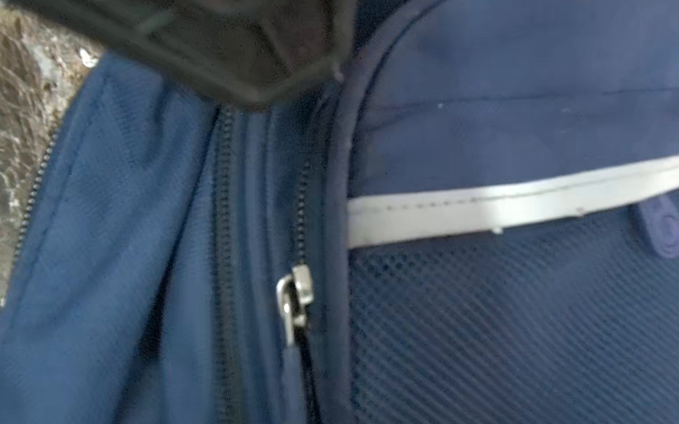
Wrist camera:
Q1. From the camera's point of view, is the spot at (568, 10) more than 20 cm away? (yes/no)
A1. no

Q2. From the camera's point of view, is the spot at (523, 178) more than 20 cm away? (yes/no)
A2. no

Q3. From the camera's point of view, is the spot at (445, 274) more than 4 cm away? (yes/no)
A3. yes

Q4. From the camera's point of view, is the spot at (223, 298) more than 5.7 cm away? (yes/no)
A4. yes

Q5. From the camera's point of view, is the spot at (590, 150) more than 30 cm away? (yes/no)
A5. no

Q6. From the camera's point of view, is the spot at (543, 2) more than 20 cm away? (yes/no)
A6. no

